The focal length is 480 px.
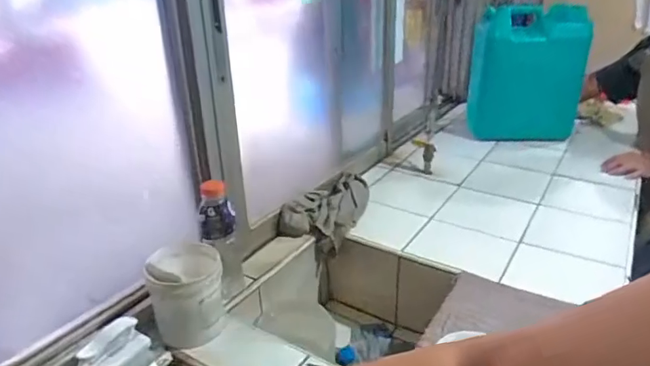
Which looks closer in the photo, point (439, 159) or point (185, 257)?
point (185, 257)

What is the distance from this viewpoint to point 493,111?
1449 mm

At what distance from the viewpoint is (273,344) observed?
2.788 feet

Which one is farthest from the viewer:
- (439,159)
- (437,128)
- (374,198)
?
(437,128)

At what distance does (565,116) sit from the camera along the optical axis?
1.456m

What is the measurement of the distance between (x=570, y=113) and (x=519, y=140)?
164 millimetres

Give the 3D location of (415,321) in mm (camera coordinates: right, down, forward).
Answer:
(200, 306, 1063)

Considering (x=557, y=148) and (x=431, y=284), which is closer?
(x=431, y=284)

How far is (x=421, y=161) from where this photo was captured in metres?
1.393

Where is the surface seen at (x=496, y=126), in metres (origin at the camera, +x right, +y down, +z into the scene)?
(0.527, -0.172, 1.469)

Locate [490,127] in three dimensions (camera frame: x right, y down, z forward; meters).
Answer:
(0.508, -0.169, 1.467)

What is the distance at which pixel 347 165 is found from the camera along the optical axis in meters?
1.329

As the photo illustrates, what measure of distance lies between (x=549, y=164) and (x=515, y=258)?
1.562 ft

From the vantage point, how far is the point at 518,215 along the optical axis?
1.114m

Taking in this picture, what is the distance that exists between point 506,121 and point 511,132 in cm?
3.8

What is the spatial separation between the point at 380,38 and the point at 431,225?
902mm

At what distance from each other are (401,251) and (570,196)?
18.24 inches

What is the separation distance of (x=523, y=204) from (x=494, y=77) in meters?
0.441

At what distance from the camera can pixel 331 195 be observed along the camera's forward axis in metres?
1.188

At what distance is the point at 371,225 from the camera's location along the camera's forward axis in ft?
3.511

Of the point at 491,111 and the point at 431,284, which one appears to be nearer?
the point at 431,284

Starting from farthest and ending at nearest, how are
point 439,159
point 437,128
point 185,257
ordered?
point 437,128
point 439,159
point 185,257

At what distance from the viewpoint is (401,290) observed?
1035 mm
